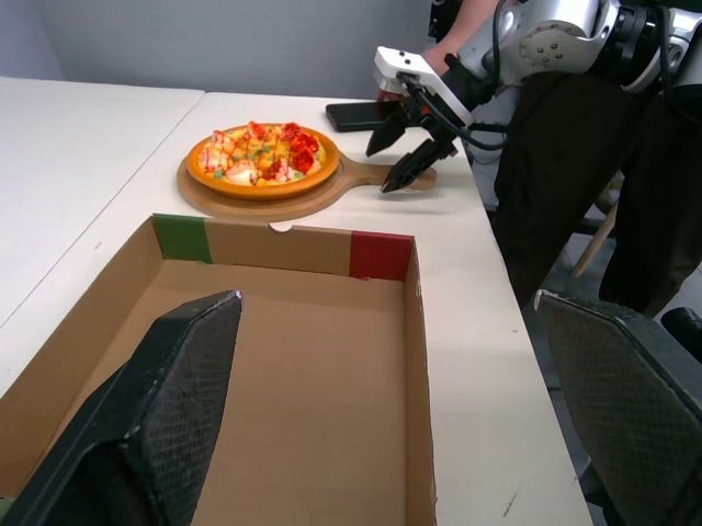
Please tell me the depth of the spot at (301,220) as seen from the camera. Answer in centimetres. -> 41.6
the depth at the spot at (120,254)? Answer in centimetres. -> 30.3
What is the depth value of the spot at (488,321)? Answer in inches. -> 13.1
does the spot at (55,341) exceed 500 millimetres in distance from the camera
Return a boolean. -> false
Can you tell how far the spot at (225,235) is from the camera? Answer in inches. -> 13.5
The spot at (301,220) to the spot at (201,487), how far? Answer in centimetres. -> 35.1
